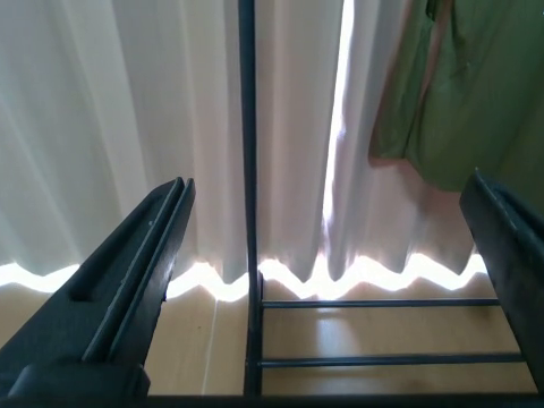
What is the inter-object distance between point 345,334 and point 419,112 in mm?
545

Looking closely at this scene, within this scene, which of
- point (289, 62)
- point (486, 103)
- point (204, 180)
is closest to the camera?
point (486, 103)

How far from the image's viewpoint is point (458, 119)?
0.61m

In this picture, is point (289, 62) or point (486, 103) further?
point (289, 62)

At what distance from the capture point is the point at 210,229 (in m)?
0.96

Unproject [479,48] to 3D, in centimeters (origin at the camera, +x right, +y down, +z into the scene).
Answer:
(32.1, -24.2, 54.7)

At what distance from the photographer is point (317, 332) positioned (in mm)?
901

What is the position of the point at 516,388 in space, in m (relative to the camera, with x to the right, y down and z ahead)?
(0.540, 0.409, 0.776)

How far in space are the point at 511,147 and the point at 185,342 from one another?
0.80 m

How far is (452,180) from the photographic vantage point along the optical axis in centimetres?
66.7

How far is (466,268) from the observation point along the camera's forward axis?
98.0cm

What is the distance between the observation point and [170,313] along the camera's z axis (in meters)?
0.97

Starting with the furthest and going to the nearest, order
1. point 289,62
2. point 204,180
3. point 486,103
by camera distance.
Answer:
point 204,180
point 289,62
point 486,103

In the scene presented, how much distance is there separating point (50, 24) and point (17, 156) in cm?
29.5

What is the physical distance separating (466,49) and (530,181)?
0.767ft

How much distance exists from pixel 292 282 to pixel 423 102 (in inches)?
22.52

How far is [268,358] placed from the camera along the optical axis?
33.50 inches

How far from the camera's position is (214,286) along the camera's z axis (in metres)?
1.01

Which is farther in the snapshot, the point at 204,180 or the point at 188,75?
the point at 204,180

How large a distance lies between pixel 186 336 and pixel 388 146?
2.113 ft

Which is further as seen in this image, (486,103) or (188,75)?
(188,75)

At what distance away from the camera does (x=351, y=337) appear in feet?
2.91

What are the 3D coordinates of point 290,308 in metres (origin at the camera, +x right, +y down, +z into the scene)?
(0.049, 0.270, 0.955)
